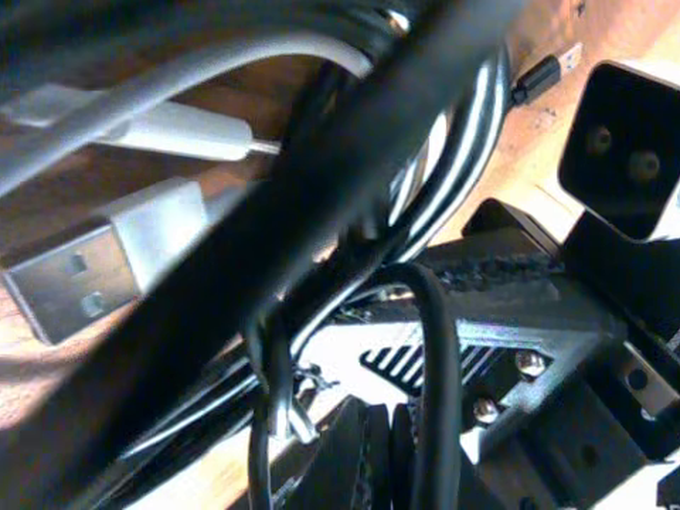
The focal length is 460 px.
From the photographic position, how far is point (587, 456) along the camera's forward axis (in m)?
0.123

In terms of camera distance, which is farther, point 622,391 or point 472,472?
point 622,391

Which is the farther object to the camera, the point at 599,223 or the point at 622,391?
the point at 599,223

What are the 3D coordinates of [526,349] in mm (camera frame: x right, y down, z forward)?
(49, 25, 117)

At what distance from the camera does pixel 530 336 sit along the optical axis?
0.112 meters

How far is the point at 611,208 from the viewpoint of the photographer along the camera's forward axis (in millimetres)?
126

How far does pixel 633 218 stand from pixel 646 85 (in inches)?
1.38

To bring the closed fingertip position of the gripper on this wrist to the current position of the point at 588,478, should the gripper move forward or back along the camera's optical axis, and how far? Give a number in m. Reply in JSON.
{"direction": "forward", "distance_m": 0.028}

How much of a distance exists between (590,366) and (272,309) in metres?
0.088

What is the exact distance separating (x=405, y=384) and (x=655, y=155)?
0.292 ft

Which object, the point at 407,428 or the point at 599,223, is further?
the point at 599,223

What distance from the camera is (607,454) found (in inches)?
4.72

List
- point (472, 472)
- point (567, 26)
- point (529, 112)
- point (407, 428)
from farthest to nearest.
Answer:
point (529, 112) > point (567, 26) > point (407, 428) > point (472, 472)

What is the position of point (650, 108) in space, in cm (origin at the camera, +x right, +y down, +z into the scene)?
(8.1, -3.8, 11.1)

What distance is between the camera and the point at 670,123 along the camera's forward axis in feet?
0.351

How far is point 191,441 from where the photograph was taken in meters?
0.118

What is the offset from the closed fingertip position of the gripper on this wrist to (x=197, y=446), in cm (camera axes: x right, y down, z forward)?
(-4.4, 1.5, 2.5)

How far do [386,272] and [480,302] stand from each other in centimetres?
2.8

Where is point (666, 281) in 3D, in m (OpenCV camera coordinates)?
(0.098, 0.008, 0.128)

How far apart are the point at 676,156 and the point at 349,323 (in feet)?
0.300

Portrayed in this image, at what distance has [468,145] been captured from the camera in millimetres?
97

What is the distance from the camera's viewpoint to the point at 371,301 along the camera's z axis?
4.25 inches

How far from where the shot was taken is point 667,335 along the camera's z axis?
127 millimetres

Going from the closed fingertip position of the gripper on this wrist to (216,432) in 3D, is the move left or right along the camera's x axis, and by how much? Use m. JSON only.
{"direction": "left", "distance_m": 0.040}

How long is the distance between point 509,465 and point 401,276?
0.249 feet

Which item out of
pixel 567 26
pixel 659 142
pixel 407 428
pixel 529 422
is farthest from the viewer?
pixel 567 26

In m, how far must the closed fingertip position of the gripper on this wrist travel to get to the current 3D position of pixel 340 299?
0.027
